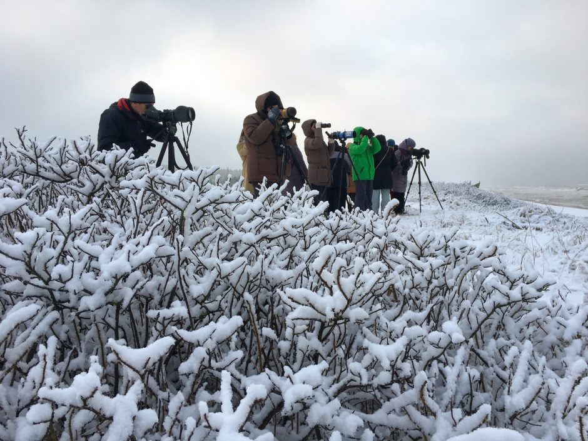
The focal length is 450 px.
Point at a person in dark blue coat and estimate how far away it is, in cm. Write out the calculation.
Pixel: (130, 122)
Edges: (109, 149), (151, 88)
Size in pixels = sqrt((151 - 109)**2 + (149 - 88)**2) = 74 px
True size ~ 72.7 cm
Distance from the camera = focal length * true size / size in pixels = 450 * 72.7 / 74 = 442.1 cm
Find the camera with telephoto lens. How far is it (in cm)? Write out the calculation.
Pixel: (170, 115)
Edges: (143, 116), (195, 114)
Size in pixels = sqrt((195 - 143)**2 + (116 - 114)**2) = 52 px
True size ~ 49.1 cm
Distance from the camera = focal length * true size / size in pixels = 450 * 49.1 / 52 = 424.9 cm
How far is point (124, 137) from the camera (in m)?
4.390
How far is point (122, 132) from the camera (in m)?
4.370
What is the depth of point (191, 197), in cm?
207.7
